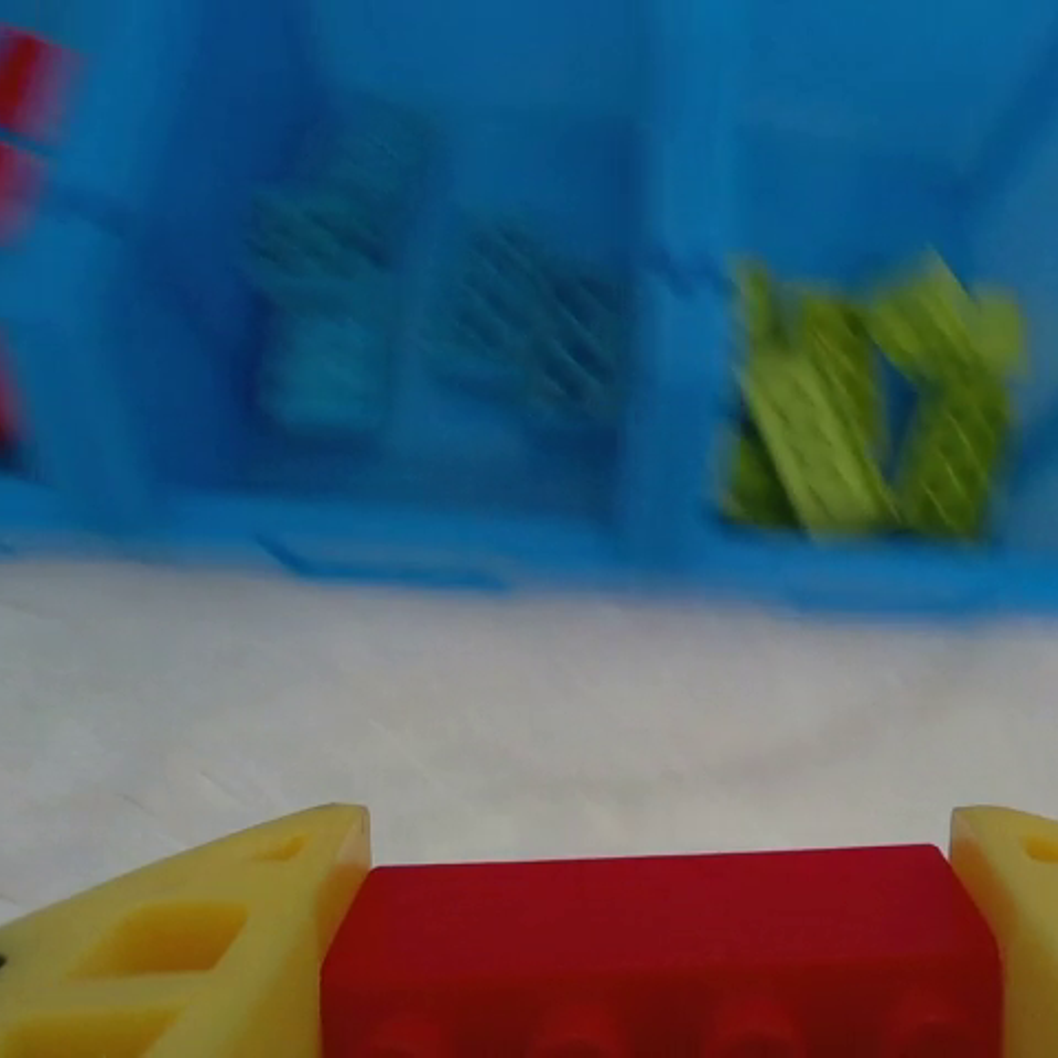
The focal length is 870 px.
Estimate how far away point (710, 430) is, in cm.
22.3
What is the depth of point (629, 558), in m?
0.250
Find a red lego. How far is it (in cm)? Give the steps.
Position in the image: (843, 953)
Opposite edges: (329, 952), (997, 952)
Apparent span = 997 - 329 = 668 px
Physical span ≈ 4.9 cm
Distance from the camera = focal length × physical span / apparent span = 870 × 4.9 / 668 = 6.4 cm
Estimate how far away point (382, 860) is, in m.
0.077
